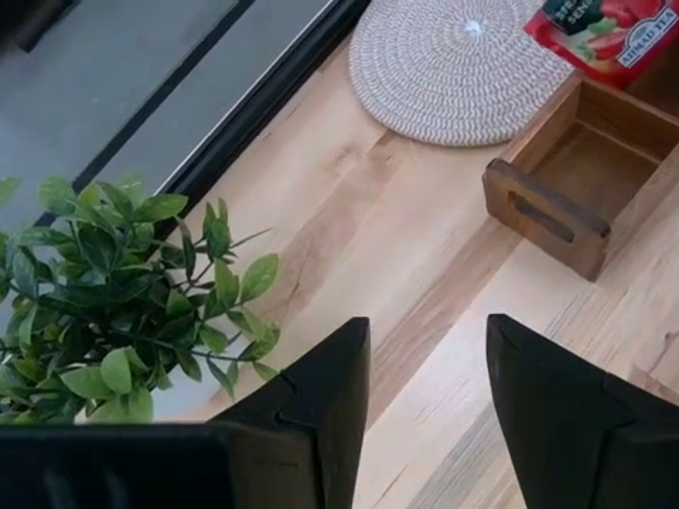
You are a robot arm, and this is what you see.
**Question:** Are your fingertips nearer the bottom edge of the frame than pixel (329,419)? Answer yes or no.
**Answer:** No

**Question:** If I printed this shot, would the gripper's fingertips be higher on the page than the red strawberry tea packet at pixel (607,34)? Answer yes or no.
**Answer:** No

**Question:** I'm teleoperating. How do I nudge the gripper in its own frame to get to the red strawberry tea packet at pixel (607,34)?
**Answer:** 0.106 m right, 0.085 m up, 0.172 m forward

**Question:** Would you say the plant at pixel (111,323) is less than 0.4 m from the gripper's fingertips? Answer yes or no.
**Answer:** Yes

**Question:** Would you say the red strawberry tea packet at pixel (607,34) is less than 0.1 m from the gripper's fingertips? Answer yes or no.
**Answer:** No

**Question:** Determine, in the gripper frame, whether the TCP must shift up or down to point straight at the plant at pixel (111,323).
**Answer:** Down

